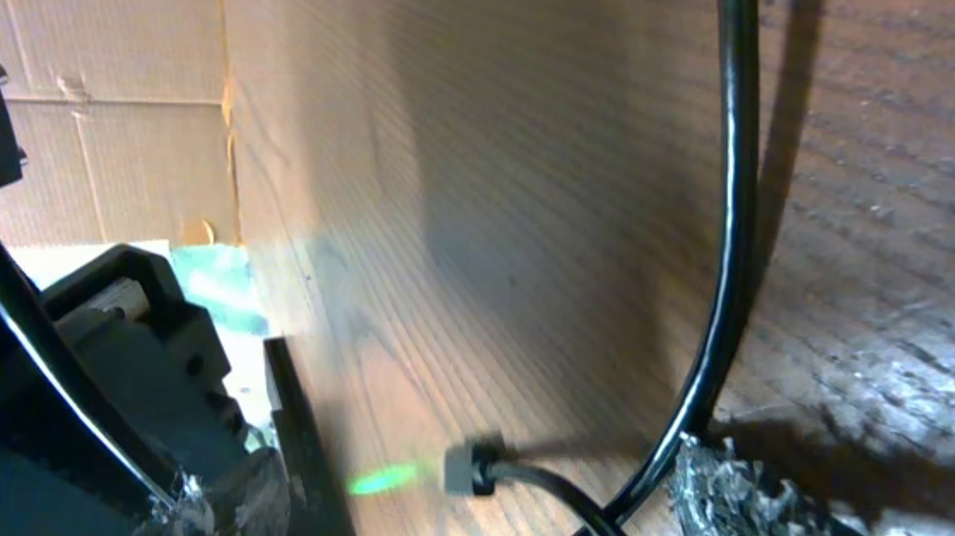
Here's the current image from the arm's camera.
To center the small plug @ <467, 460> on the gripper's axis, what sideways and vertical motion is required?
Move the gripper 0.2 centimeters to the left and 4.4 centimeters down.
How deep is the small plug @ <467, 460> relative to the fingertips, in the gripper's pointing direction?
About 6.2 centimeters, forward only.
